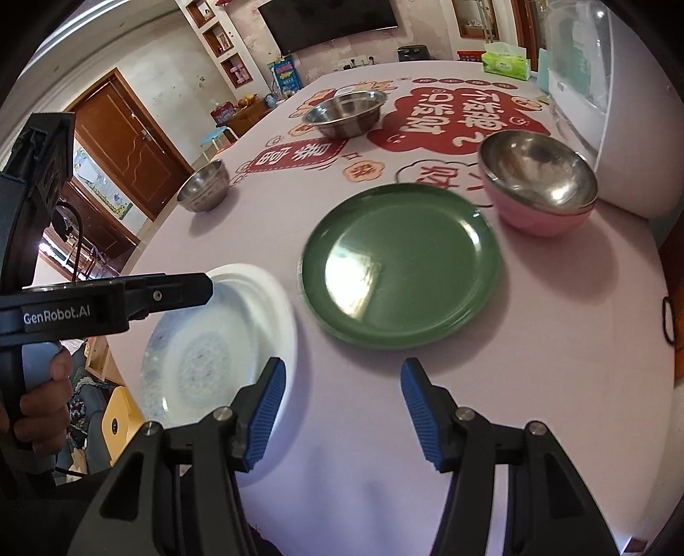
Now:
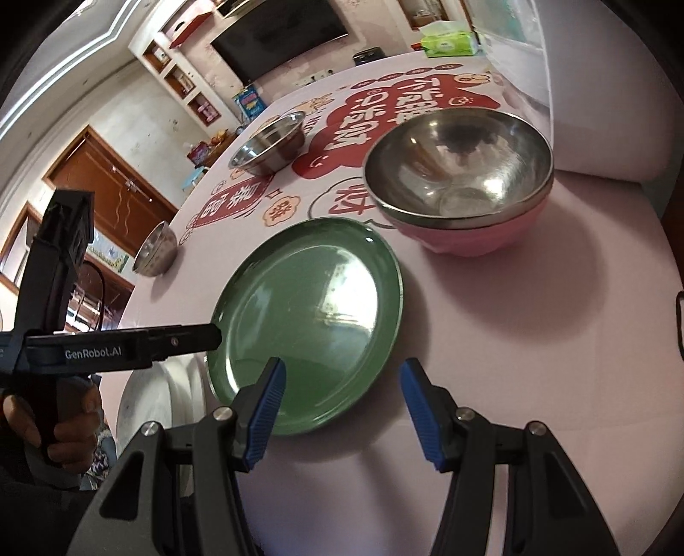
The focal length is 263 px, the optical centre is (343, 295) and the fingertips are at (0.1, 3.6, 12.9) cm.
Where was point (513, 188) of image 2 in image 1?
[569, 199]
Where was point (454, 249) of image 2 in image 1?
[534, 225]
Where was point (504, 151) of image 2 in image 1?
[565, 174]
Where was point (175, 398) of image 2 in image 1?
[249, 321]
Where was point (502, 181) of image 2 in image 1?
[562, 193]
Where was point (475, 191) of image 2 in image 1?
[541, 193]
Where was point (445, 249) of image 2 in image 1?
[529, 223]
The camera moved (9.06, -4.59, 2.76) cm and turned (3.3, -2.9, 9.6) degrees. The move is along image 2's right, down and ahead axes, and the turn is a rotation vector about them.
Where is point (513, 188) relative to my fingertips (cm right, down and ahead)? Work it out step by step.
In image 1: (569, 199)
Lens distortion: too large to triangulate
Depth ≈ 12.6 cm
Right of the camera ≈ 10.4 cm
Down from the camera ≈ -6.5 cm
From the fingertips = (right, down, depth) - fingertips = (10.4, -6.5, 12.6) - (0.1, 3.6, 12.9) = (10.3, -10.1, -0.3) cm
Between the fingers? no
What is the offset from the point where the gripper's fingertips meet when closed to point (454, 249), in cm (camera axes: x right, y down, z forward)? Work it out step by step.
In image 1: (534, 225)
Lens distortion: too large to triangulate
Depth ≈ 13.1 cm
Right of the camera ≈ 5.9 cm
Down from the camera ≈ -2.5 cm
From the fingertips = (right, down, depth) - fingertips = (5.9, -2.5, 13.1) - (0.1, 3.6, 12.9) = (5.8, -6.1, 0.2) cm
Between the fingers? no
